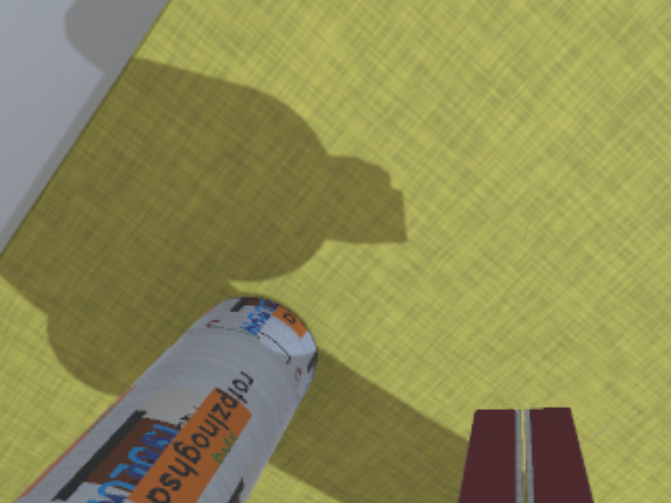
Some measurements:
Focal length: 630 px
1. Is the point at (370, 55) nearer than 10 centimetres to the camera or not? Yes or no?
No
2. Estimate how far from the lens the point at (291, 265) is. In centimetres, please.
Roughly 28.0 centimetres.
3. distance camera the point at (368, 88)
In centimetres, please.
The camera is 24.5 centimetres from the point at (368, 88).
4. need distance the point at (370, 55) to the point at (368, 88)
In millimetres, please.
12 millimetres
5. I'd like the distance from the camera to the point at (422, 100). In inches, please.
9.5 inches, roughly.
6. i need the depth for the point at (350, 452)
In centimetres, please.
Approximately 30.9 centimetres.
